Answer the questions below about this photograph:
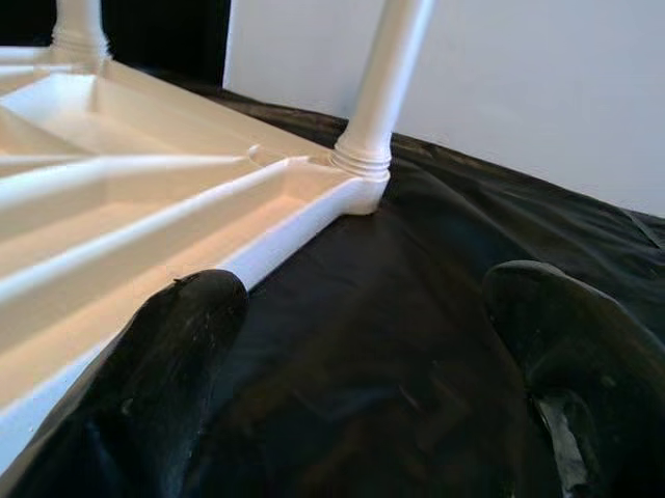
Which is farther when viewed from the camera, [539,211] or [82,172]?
[539,211]

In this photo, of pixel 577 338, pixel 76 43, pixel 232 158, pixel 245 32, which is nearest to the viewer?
pixel 577 338

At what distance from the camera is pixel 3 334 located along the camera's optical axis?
0.530 feet

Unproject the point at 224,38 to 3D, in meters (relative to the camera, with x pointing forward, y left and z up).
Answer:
(0.601, 0.156, 0.296)

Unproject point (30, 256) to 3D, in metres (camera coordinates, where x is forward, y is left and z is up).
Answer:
(0.207, 0.150, -0.006)

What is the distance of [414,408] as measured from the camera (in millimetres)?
191

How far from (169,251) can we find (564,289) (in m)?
0.21

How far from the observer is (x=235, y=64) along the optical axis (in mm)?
615

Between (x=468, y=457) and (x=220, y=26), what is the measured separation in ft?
2.04

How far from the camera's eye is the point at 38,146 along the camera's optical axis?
0.28m

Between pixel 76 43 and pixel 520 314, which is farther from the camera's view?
pixel 76 43

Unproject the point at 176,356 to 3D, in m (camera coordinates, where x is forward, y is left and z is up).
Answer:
(0.065, 0.025, -0.018)

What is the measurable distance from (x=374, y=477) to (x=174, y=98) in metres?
0.35

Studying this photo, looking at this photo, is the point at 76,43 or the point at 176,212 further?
the point at 76,43

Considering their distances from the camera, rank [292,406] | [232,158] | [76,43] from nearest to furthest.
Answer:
[292,406], [232,158], [76,43]

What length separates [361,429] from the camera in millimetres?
176

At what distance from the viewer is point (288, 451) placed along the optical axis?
0.16 meters

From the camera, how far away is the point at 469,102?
0.59 metres

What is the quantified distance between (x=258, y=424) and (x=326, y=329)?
6.8 cm

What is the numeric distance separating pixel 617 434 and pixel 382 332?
0.569 feet

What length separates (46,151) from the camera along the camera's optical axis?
27.4cm

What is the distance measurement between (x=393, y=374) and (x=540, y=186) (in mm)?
393

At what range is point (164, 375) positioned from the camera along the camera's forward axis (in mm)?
62
